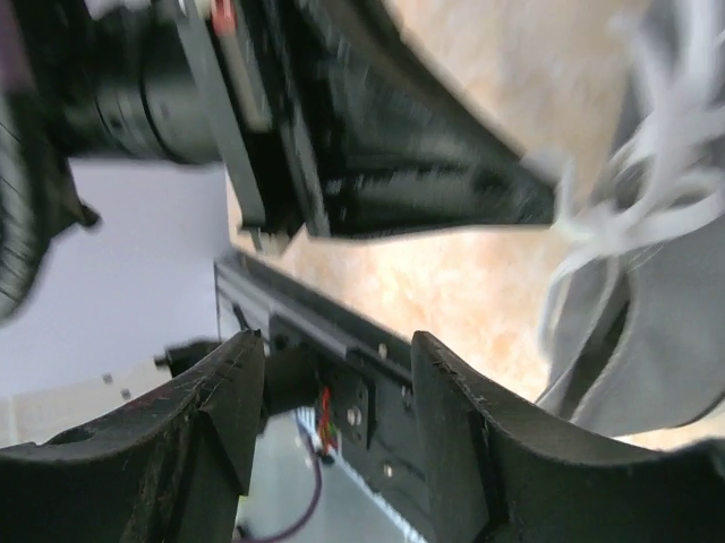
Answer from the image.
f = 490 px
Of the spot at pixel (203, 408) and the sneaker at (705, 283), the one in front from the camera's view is the spot at pixel (203, 408).
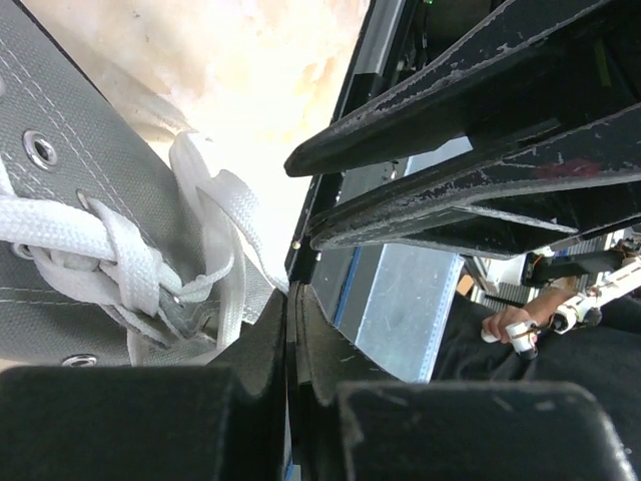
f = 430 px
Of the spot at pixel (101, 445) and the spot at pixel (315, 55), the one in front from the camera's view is the spot at pixel (101, 445).
